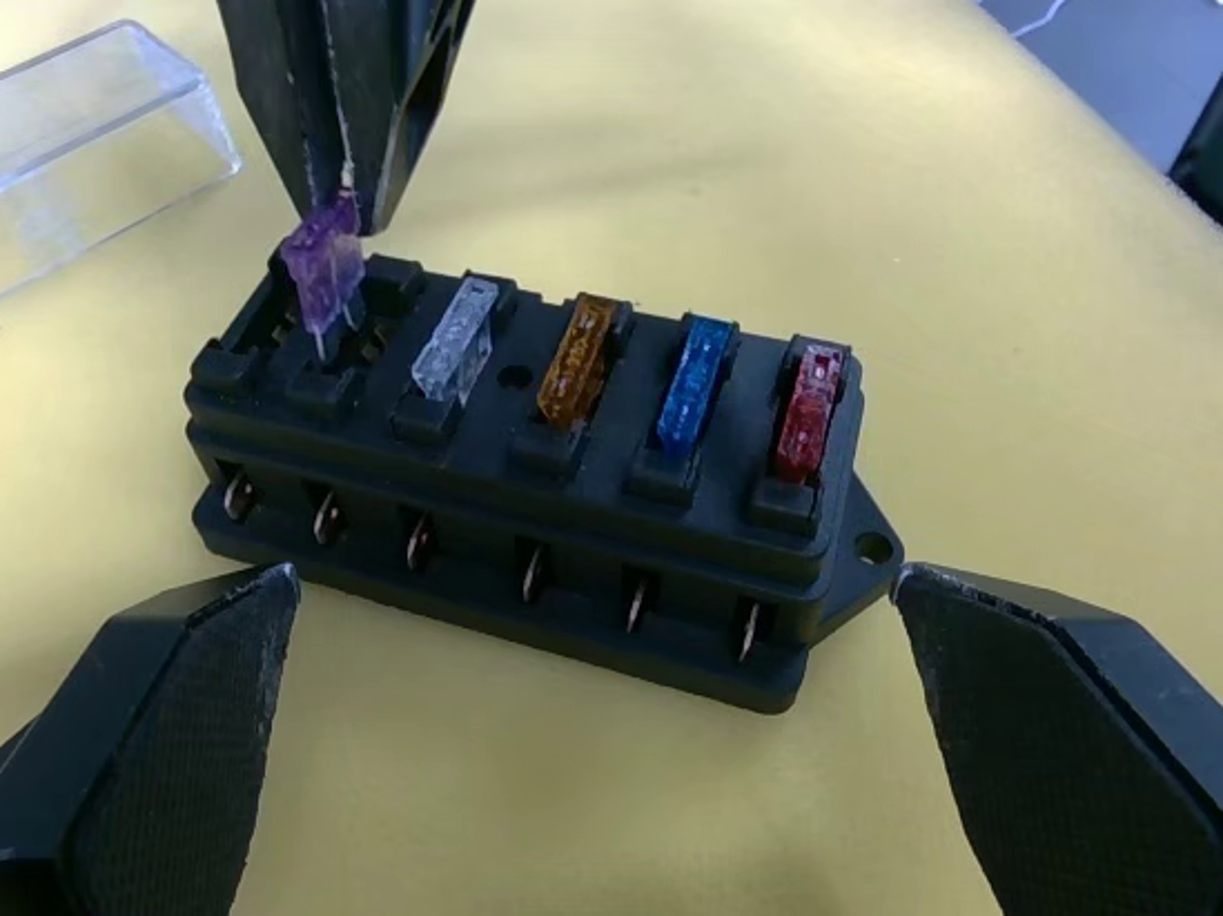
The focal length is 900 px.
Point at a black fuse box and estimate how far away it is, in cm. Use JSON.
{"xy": [696, 571], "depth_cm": 11.5}
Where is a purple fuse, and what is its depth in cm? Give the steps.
Position in the image: (324, 259)
Edges: (316, 210), (331, 357)
Size in the image = √((331 - 316)² + (357 - 210)²) = 148 px
Physical size ≈ 2.0 cm
Depth = focal length · physical size / size in the image = 900 · 2.0 / 148 = 12.2 cm
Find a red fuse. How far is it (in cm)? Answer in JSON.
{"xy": [798, 449], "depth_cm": 11.2}
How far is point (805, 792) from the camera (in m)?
0.12
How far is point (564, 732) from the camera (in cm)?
12.6
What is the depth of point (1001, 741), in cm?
8.1
